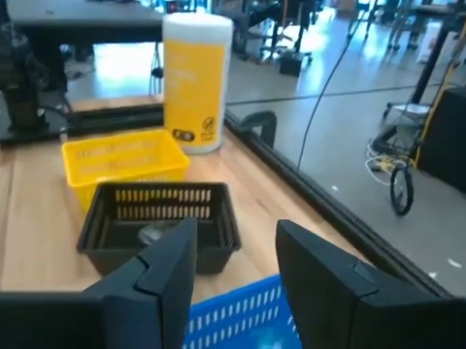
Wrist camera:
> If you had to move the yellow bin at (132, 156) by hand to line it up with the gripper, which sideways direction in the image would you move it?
right
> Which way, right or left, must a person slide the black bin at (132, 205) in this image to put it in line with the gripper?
right
